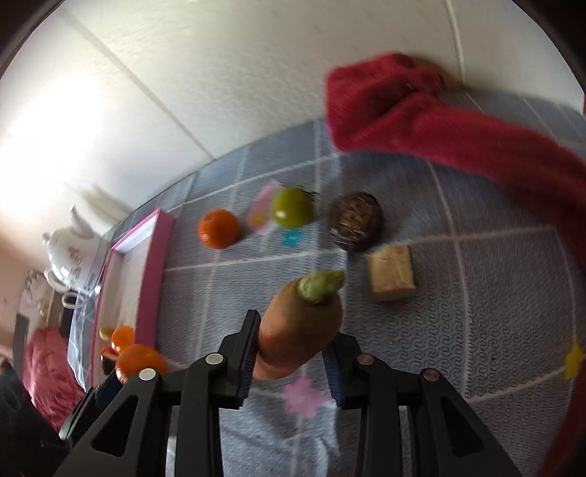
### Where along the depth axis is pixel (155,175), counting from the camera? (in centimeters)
35.4 centimeters

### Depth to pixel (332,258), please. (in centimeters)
16.0 centimeters

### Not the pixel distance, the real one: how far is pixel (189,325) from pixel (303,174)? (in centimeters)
18.6 centimeters

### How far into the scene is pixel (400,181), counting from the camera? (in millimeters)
159 millimeters

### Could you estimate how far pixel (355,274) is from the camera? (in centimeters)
14.6 centimeters

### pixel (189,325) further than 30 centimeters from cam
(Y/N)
N

